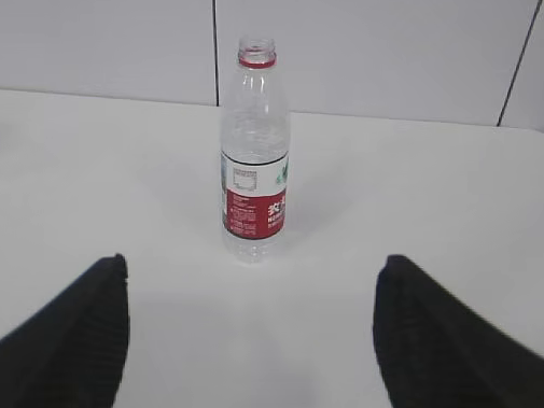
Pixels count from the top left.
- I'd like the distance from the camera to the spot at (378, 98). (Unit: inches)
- 28.8 in.
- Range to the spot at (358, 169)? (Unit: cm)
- 65.9 cm.
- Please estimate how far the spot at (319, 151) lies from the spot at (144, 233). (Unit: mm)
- 253 mm.
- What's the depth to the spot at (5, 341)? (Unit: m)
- 0.083 m.
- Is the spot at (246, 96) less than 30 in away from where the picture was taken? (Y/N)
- Y.
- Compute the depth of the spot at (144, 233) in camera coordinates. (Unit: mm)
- 565 mm.
